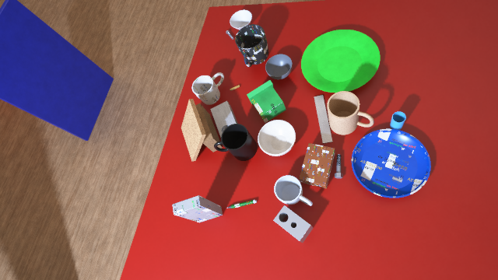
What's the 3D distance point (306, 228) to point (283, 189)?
14.1 cm

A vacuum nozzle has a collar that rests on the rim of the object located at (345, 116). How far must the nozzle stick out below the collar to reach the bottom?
10.4 cm

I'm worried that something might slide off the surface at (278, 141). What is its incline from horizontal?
0 degrees

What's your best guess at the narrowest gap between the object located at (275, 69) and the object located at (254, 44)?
3.1 cm

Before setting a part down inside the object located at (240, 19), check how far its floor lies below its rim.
4.1 cm

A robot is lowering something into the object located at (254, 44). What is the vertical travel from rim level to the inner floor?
9.2 cm

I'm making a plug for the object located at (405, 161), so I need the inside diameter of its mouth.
17.8 cm

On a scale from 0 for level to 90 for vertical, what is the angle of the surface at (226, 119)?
0 degrees

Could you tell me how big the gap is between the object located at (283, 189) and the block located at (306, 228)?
0.7 cm

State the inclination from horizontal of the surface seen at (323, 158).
0 degrees

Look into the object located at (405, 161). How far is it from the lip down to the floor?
1.9 cm

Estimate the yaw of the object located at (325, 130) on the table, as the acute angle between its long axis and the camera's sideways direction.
85 degrees

